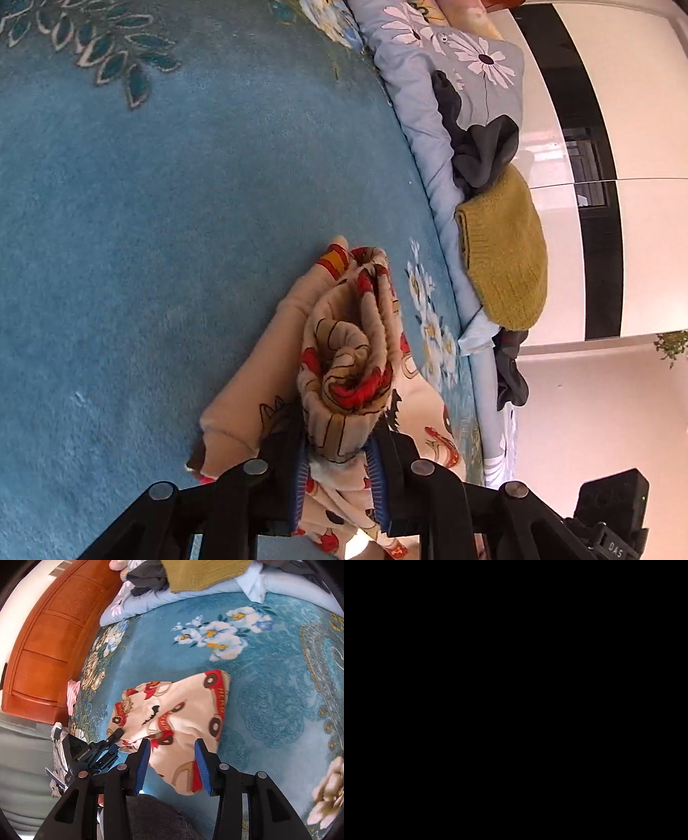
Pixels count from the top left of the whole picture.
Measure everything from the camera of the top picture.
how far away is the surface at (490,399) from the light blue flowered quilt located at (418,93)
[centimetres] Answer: Between the light blue flowered quilt located at (418,93) and the surface at (490,399), the distance is 57.7cm.
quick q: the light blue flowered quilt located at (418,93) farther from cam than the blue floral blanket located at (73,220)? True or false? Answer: true
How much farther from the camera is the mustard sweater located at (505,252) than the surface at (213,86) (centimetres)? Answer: The camera's distance to the mustard sweater located at (505,252) is greater than its distance to the surface at (213,86) by 30.8cm.
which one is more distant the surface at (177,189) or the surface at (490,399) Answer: Depth comparison of the surface at (177,189) and the surface at (490,399): the farther is the surface at (490,399).
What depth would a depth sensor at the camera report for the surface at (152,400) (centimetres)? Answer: The z-distance from the camera to the surface at (152,400) is 8.8cm.
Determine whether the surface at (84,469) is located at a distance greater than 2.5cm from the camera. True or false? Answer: true
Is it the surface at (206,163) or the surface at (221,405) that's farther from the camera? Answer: Checking the surface at (206,163) against the surface at (221,405), the farther from the camera turns out to be the surface at (206,163).
